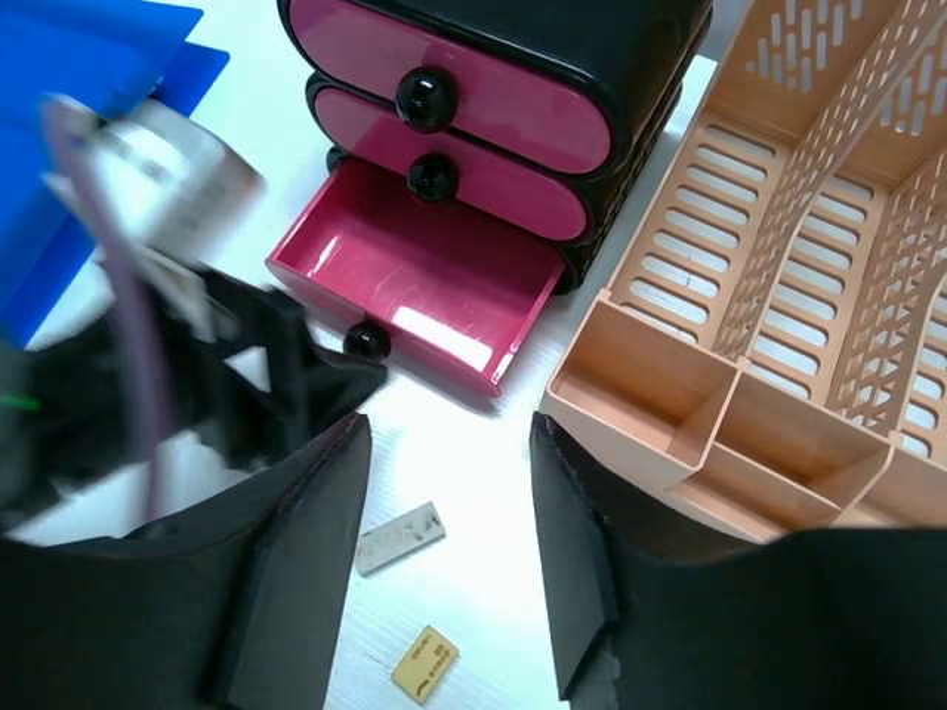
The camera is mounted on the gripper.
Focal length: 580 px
Edge to edge, how wide is the black round knob at pixel <425, 99>? No need to be exact.
=> Somewhere near 3 cm.
the depth at the drawer at pixel <446, 166>? No need to be exact.
=> 33 cm or so.
For the log: distance between the drawer at pixel <446, 166> and the small yellow eraser at pixel <432, 654>? No need to be exact.
=> ~27 cm
Distance of the black round knob at pixel <425, 99> from the lens? No need to be exact.
=> It's roughly 27 cm from the lens.
